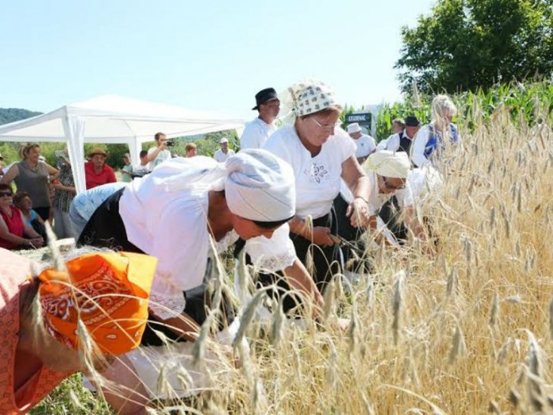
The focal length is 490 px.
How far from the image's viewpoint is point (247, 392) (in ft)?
3.56

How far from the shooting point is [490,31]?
2424cm

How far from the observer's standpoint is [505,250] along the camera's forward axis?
159 cm

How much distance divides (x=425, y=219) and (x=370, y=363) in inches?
66.8

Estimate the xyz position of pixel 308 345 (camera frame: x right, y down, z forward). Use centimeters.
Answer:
(8, 34, 121)

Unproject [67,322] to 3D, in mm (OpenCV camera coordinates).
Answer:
(-439, 242, 1045)

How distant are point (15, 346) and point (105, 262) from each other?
31 cm

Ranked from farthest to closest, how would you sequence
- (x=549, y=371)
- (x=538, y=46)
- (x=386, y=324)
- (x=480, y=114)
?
(x=538, y=46), (x=480, y=114), (x=386, y=324), (x=549, y=371)

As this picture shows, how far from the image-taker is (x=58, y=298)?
1.03 metres

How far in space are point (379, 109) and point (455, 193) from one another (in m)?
9.50

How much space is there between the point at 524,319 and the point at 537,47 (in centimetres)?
2824

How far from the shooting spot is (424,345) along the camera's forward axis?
110 centimetres

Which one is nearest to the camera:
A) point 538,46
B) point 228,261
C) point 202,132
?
point 228,261

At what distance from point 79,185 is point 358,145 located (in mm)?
4073

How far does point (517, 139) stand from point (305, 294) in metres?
2.31

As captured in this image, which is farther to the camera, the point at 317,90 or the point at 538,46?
the point at 538,46

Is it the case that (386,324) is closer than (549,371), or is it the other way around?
(549,371)

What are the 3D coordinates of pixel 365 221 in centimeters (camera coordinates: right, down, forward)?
(44, 7, 240)

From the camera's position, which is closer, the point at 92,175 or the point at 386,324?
the point at 386,324

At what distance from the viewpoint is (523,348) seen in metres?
1.15

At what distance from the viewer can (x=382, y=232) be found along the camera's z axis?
205 centimetres

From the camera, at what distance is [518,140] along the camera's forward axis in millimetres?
3246

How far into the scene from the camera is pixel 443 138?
3.25m
